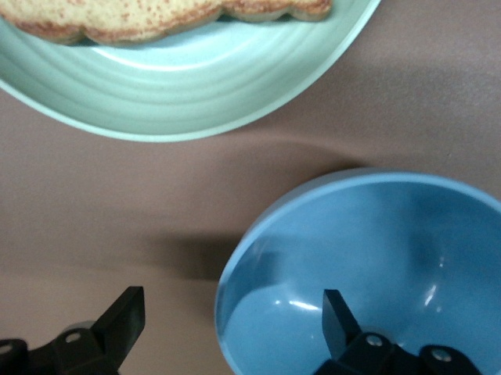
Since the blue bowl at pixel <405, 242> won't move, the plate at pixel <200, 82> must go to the right in the image to meet it.
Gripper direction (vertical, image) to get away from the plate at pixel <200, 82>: down.
